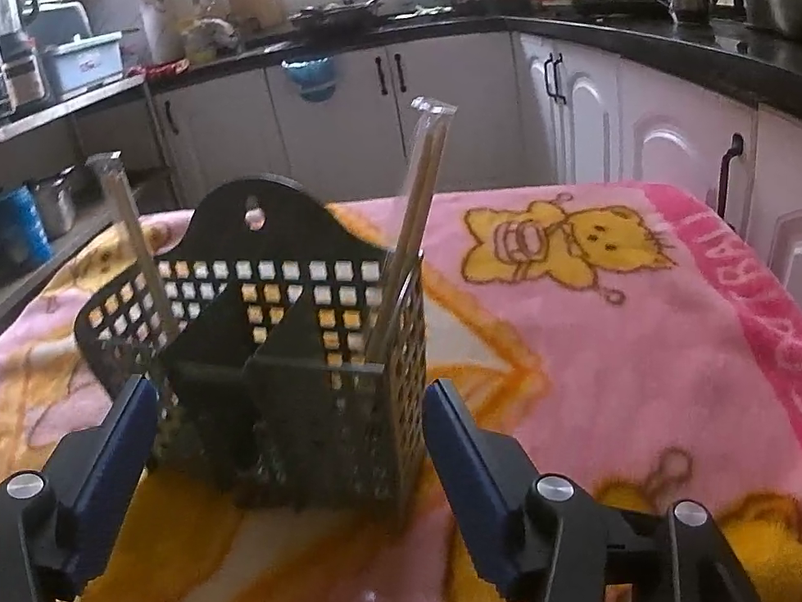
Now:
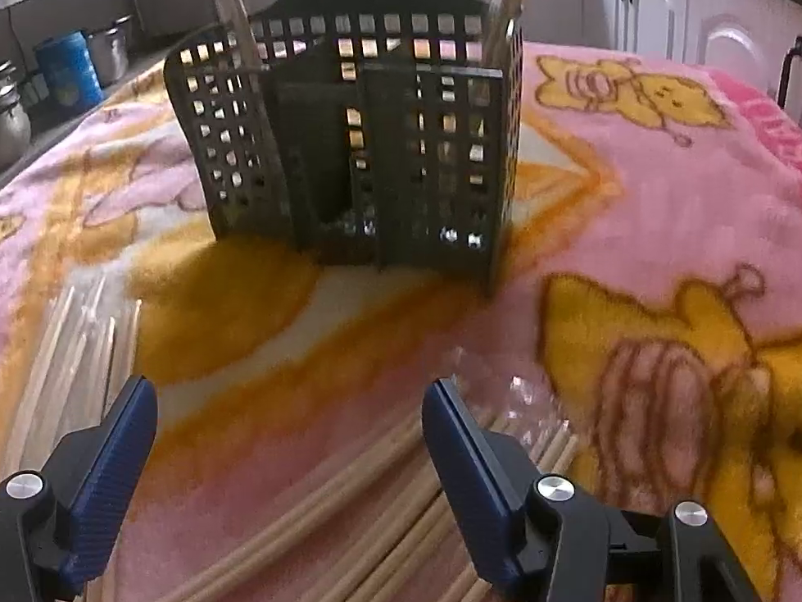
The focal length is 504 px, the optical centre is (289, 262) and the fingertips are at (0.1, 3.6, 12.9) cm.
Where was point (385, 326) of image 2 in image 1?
[299, 575]
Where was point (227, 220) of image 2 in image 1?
[155, 457]
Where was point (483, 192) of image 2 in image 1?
[381, 457]
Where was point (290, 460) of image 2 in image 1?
out of view
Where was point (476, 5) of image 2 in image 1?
[374, 251]
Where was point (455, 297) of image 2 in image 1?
[367, 539]
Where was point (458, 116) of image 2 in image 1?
[347, 401]
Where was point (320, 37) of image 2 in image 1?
[224, 282]
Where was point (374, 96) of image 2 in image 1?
[267, 382]
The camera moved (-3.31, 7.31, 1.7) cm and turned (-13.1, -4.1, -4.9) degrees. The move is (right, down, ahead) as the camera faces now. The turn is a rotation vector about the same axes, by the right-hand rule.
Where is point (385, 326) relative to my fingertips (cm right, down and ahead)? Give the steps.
In image 1: (299, 575)
Lens distortion: too large to triangulate
Depth by eye ~ 22.9 cm
Right of the camera = (x - centre x) * depth / focal length = (385 - 289) * 22.9 / 504 = 4.4 cm
Down from the camera = (y - centre y) * depth / focal length = (326 - 262) * 22.9 / 504 = 2.9 cm
Offset = (right, down, depth) - fingertips = (4.4, 2.9, 22.9) - (0.1, 3.6, 12.9) = (4.3, -0.7, 10.0) cm
Is that point where the fingertips would close? no
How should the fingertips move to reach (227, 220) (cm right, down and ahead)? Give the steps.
In image 1: (155, 457)
Lens distortion: too large to triangulate
Depth by eye ~ 30.9 cm
Right of the camera = (x - centre x) * depth / focal length = (227 - 289) * 30.9 / 504 = -3.8 cm
Down from the camera = (y - centre y) * depth / focal length = (220 - 262) * 30.9 / 504 = -2.6 cm
Offset = (right, down, depth) - fingertips = (-3.8, -2.6, 30.9) - (0.1, 3.6, 12.9) = (-3.9, -6.2, 18.0) cm
Is that point where the fingertips would close? no
